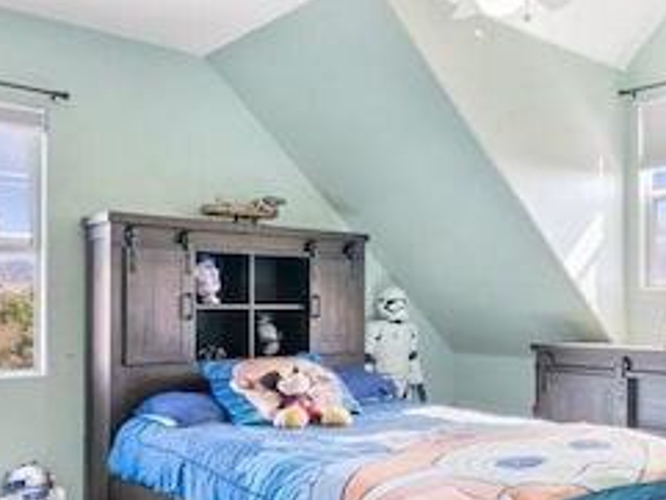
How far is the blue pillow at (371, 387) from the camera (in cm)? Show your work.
Edges: (335, 370), (399, 399)
Real size ≈ 37.7 cm
Size in the image = √((399 − 335)² + (399 − 370)²) = 70 px
Focal length ≈ 740 px
Distance from the camera = focal length × real size / size in the image = 740 × 37.7 / 70 = 398.5 cm
